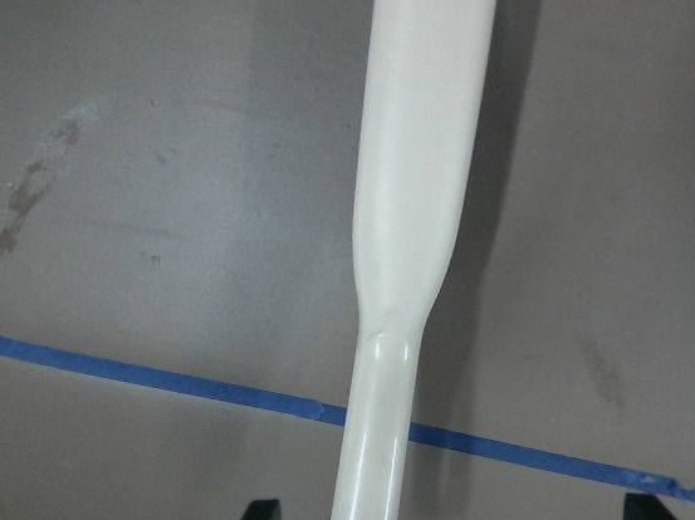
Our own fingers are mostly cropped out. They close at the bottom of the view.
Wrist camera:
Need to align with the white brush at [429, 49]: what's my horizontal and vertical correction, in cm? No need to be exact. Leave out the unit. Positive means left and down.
[+0, -13]
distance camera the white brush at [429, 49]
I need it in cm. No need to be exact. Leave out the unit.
18
